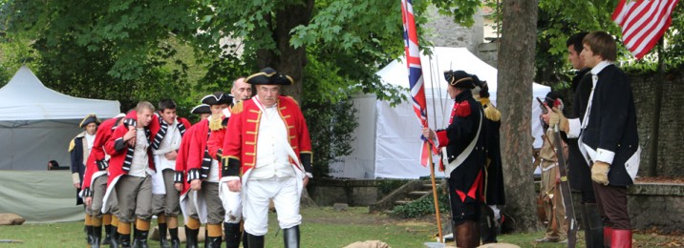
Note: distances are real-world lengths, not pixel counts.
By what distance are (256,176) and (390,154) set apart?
18.1m

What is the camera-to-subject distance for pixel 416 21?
21.9 metres

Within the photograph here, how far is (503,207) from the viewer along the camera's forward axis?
14.5 m

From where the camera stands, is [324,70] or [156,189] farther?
[324,70]

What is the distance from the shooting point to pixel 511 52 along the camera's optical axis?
562 inches

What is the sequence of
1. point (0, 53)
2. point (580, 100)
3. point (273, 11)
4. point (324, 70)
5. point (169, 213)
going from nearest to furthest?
1. point (580, 100)
2. point (169, 213)
3. point (273, 11)
4. point (324, 70)
5. point (0, 53)

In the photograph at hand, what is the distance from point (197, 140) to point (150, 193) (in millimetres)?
1613

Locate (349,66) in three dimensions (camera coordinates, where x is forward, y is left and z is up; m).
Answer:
(25.02, -0.17, 1.33)

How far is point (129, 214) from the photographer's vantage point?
12789mm

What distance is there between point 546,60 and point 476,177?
21.0m

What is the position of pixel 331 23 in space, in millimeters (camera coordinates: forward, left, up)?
(17594, 178, 1633)

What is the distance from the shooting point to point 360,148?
28422 millimetres

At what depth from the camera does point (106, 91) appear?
25.9 metres

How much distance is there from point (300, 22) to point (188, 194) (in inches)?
413

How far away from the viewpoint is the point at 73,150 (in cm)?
1577

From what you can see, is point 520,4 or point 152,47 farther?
point 152,47

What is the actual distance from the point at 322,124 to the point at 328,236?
11.0m

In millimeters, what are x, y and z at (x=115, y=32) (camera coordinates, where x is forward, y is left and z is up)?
(20844, 4355, 1751)

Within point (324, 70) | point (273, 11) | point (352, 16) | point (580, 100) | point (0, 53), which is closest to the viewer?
point (580, 100)

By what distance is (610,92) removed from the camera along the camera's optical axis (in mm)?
7855

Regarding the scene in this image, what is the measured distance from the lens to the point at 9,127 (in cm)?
2508

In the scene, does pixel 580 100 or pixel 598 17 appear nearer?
pixel 580 100

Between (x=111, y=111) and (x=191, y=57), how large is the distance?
8998 mm
